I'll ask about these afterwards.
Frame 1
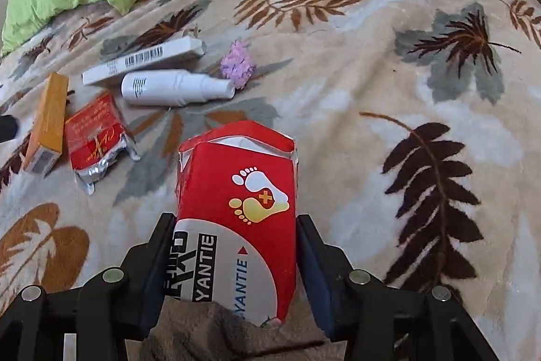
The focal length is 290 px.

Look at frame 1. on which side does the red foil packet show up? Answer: left
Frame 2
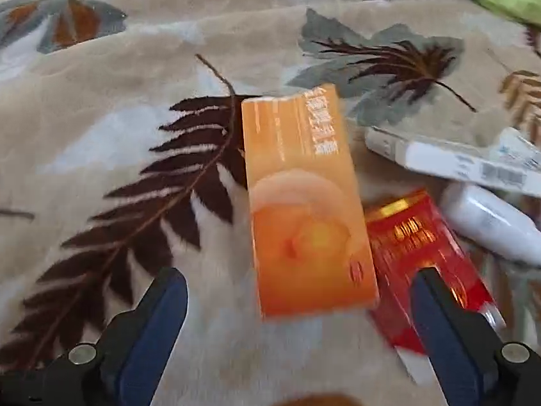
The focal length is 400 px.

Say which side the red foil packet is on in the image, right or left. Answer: right
